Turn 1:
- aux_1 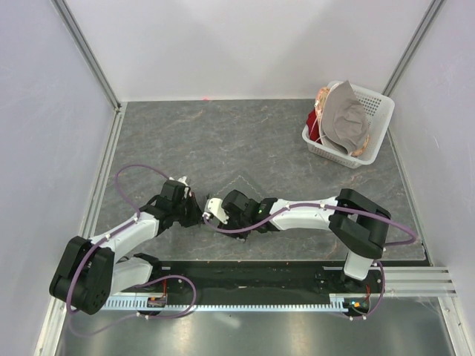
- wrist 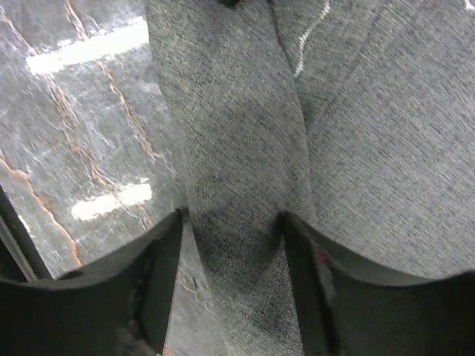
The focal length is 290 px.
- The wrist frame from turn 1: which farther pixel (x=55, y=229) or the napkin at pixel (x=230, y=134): Pixel (x=55, y=229).
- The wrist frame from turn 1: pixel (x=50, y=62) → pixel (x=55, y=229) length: 8.2 centimeters.
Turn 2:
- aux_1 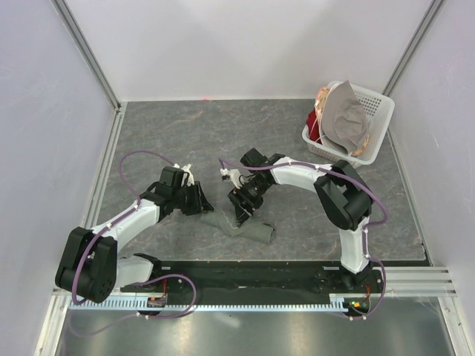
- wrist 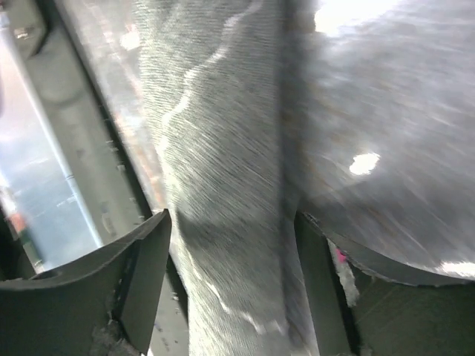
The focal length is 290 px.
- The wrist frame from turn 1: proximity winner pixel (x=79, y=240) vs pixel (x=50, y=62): Pixel (x=50, y=62).
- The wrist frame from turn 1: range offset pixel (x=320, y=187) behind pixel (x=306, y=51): 2.5 centimeters.
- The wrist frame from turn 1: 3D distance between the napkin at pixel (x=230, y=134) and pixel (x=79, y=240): 10.0 centimeters.
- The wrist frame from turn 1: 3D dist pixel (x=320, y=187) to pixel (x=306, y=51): 6.9 centimeters.
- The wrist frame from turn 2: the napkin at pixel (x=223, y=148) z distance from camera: 11.4 centimeters.
